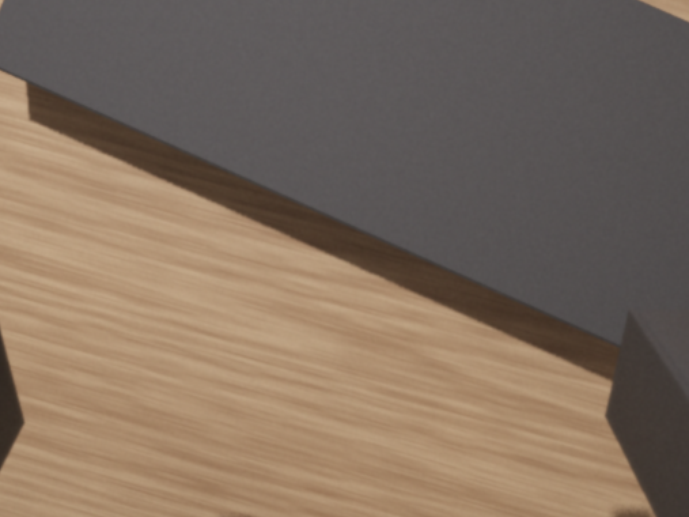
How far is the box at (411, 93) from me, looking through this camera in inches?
7.7 inches

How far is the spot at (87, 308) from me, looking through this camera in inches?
9.1 inches

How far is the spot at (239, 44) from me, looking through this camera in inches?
7.6 inches

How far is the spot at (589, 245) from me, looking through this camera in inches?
7.8 inches

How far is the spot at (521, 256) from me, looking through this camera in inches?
7.8 inches

